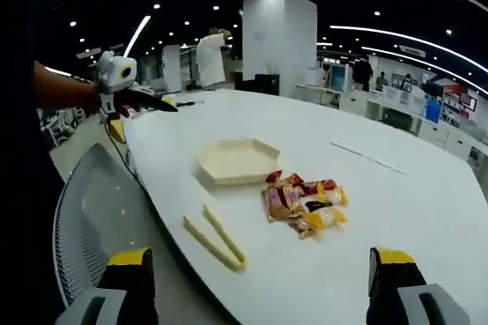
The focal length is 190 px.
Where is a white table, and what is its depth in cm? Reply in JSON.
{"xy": [406, 218], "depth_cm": 30.6}
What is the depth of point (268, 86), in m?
2.813
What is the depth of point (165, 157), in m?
0.522
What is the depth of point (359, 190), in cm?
40.0
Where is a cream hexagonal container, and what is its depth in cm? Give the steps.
Position in the image: (238, 159)
Endpoints: (196, 162), (277, 162)
Size in the image = 277 - 196 = 81 px
Actual size: about 21.2 cm
Depth = focal length * actual size / size in the image = 190 * 21.2 / 81 = 49.7 cm
